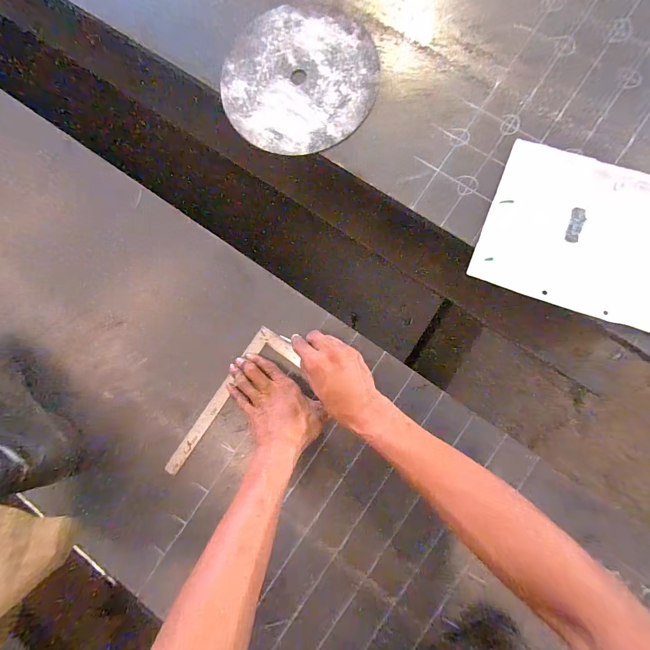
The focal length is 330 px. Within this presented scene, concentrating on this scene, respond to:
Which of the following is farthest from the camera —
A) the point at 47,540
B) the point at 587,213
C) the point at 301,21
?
the point at 301,21

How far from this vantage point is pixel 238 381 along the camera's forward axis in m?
0.484

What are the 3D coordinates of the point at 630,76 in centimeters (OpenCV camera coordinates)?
(40.8, -33.1, 43.1)

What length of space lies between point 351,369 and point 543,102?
45.9cm

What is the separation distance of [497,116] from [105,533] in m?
0.849

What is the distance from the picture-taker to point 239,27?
20.21 inches

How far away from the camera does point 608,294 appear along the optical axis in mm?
441

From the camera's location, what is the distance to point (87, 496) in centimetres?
51.0

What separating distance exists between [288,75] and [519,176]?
1.245 feet

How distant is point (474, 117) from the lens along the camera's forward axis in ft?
1.549

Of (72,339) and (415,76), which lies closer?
(415,76)

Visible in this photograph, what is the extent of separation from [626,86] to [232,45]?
573 millimetres

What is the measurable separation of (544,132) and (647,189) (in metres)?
0.152

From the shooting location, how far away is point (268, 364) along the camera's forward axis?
0.488 m

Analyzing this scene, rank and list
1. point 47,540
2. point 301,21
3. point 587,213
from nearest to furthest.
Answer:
point 47,540
point 587,213
point 301,21

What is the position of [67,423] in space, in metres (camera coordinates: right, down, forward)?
(-0.387, 0.148, 0.505)

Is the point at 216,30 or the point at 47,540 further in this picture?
the point at 216,30

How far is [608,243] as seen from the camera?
439 millimetres

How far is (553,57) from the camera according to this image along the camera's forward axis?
1.452 ft

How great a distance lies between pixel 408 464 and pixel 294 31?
0.637 m

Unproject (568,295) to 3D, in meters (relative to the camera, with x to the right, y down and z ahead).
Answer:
(0.329, -0.040, 0.449)

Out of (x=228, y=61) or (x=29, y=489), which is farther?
(x=228, y=61)

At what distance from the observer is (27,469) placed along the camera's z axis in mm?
450
